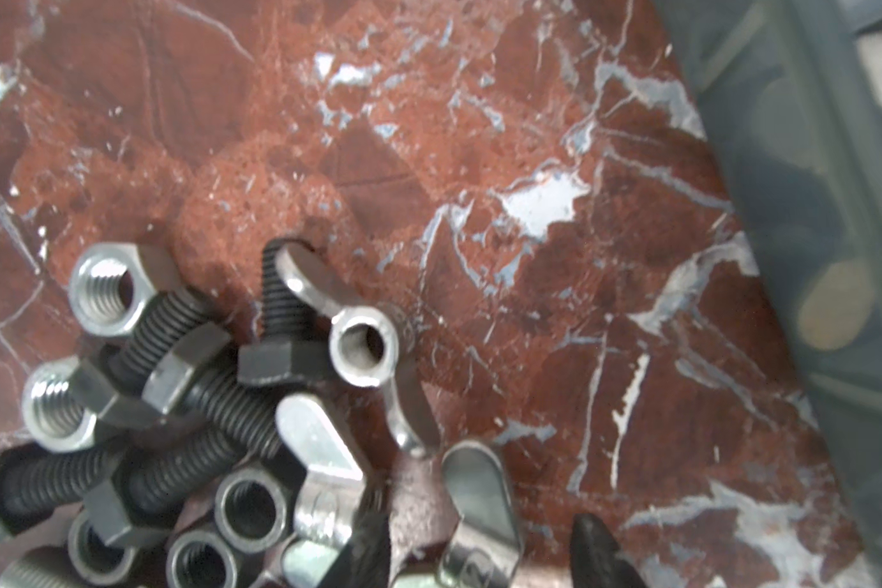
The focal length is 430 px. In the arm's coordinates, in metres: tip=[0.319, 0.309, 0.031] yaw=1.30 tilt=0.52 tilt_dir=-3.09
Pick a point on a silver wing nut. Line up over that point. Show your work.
Silver wing nut: pixel (472, 553)
Going straight down, the gripper lands at: (477, 510)
Gap right in the picture ≈ -0.001 m
Gap up in the picture ≈ -0.010 m
Picture right, in the arm's axes = (cos(yaw), sin(yaw)) = (cos(1.30), sin(1.30)) = (0.267, 0.964)
Picture up, in the arm's axes = (-sin(yaw), cos(yaw)) = (-0.964, 0.267)
Move = gap right × picture right + gap up × picture up = -0.001 × (0.267, 0.964) + (-0.010) × (-0.964, 0.267) = (0.009, -0.004) m
Goal = tip + move = (0.319, 0.309) + (0.009, -0.004) = (0.328, 0.305) m
Length of the move = √(0.009² + (-0.004)²) = 0.010 m
Already lined up (within 0.02 m)? 0.010 < 0.02, so yes
